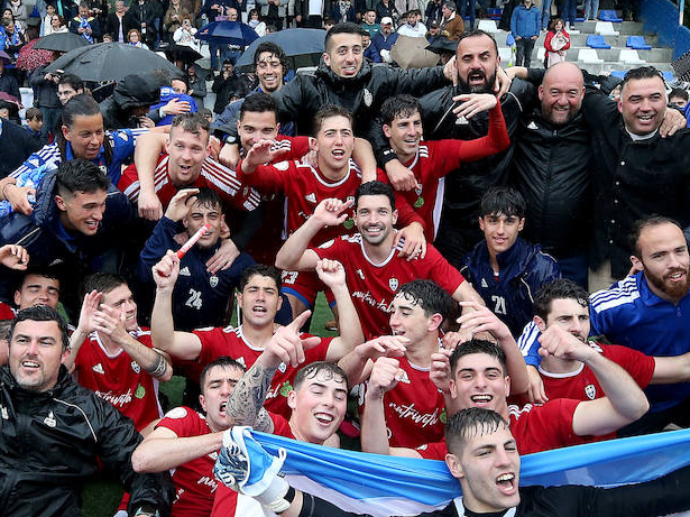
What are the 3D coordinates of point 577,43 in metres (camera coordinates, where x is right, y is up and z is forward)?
(5.46, 5.08, 21.38)

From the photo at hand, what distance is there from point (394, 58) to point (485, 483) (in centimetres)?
1071

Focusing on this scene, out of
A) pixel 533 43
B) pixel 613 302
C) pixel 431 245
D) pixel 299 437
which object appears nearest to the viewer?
pixel 299 437

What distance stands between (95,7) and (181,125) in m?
13.3

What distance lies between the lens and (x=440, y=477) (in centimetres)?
341

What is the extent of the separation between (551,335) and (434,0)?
629 inches

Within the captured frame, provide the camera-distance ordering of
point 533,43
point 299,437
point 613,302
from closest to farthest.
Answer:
point 299,437
point 613,302
point 533,43

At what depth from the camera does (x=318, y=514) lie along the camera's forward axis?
3193mm

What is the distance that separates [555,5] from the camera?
2087 centimetres

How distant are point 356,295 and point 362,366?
1155 millimetres

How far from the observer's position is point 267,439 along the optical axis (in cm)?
337

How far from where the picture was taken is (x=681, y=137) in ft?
17.9

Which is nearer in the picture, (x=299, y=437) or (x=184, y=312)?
(x=299, y=437)

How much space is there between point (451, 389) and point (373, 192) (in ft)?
5.22

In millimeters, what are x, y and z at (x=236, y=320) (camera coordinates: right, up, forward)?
(-878, -497, 6874)

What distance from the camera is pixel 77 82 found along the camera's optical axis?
32.5ft

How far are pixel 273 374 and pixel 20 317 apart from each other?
1165 mm

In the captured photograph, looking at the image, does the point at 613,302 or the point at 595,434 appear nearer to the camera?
the point at 595,434

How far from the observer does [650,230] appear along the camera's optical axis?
4.51 m

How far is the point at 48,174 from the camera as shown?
17.8 ft

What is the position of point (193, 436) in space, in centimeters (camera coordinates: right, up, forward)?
(-67, -79, 374)

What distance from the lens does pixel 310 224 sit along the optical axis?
16.4ft

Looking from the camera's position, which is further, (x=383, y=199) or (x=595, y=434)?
(x=383, y=199)
